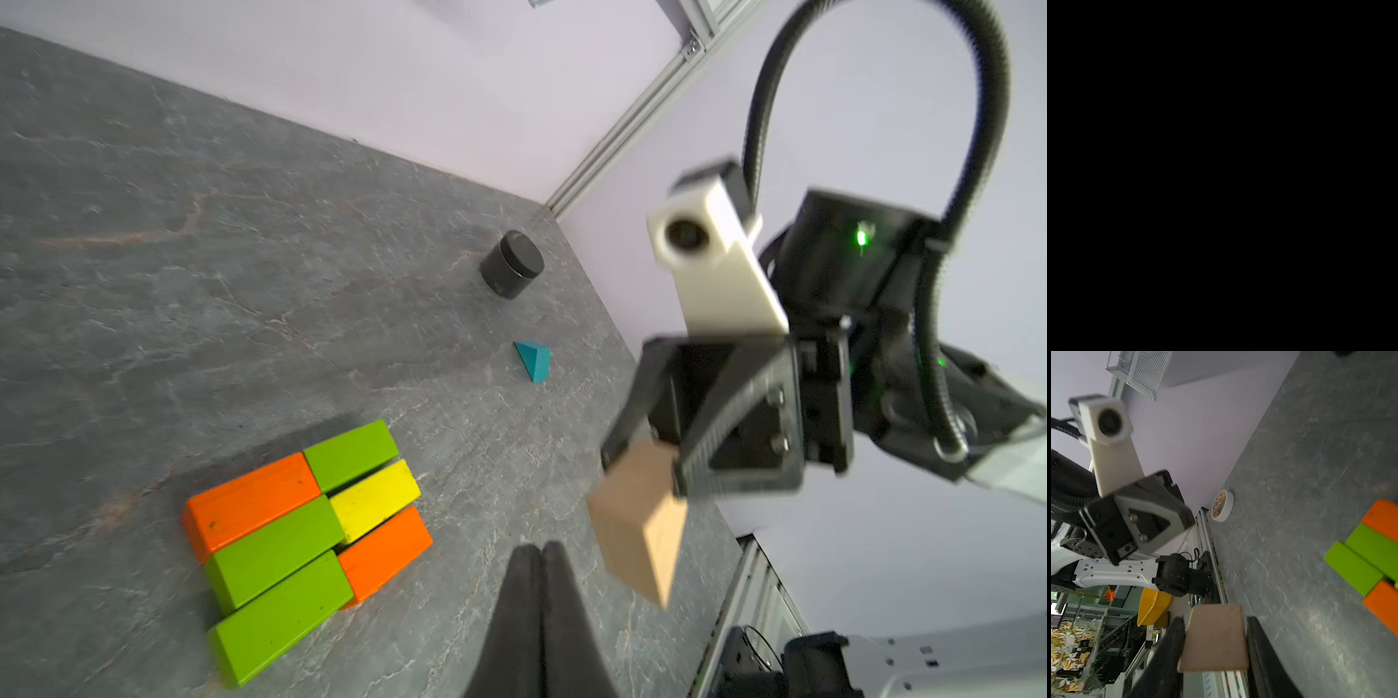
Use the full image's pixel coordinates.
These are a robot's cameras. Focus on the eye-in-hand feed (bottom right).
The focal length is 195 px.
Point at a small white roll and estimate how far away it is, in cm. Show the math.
Position in the image: (1221, 505)
Edge pixels: (1216, 521), (1228, 491)
Size in the image = sqrt((1228 - 1216)^2 + (521 - 491)^2) = 32 px
Real size: about 9.3 cm
Distance = focal length * real size / size in the image = 195 * 9.3 / 32 = 56.7 cm
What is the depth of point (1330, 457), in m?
0.319
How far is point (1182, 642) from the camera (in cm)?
8.4
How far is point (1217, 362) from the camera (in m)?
0.534
